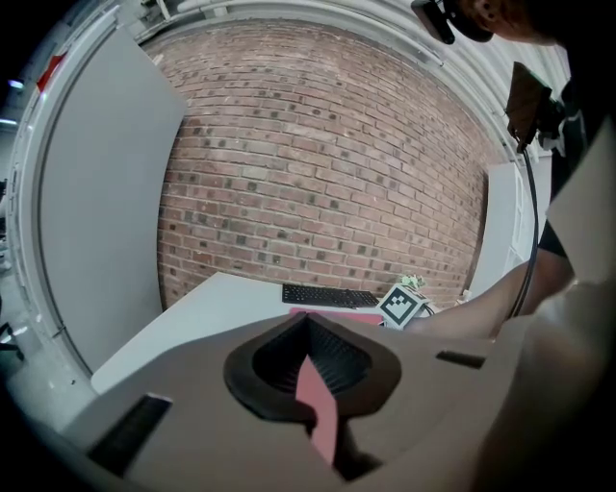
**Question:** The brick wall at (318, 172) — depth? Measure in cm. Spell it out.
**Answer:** Fifty-nine centimetres

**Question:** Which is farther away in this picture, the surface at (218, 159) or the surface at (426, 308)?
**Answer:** The surface at (218, 159)

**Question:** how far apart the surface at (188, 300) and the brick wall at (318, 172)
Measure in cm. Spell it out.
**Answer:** Sixty-eight centimetres

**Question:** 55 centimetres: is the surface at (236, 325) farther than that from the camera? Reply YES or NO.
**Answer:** NO

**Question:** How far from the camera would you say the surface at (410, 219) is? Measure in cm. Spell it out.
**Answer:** Sixty-eight centimetres

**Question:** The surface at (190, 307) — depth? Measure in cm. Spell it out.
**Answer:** Thirty-four centimetres

